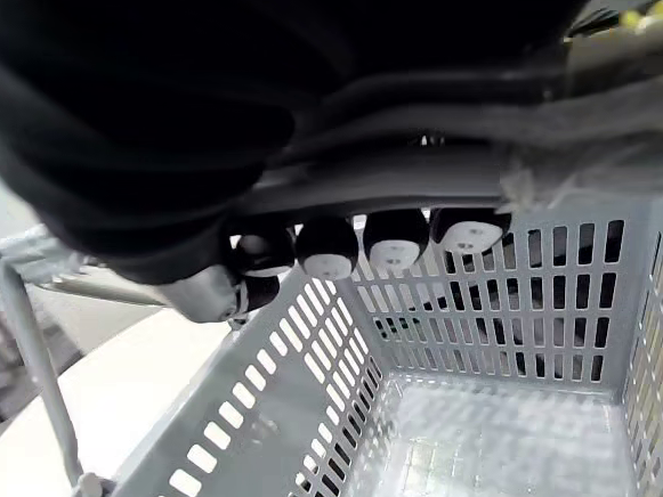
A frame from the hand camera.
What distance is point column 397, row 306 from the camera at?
roughly 31 cm
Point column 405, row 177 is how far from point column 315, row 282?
roughly 24 cm
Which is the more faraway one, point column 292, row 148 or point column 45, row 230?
point column 45, row 230
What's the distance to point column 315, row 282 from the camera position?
roughly 31 cm
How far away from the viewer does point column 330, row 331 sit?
roughly 31 cm
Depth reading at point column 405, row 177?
roughly 7 cm
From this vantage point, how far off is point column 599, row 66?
roughly 5 cm
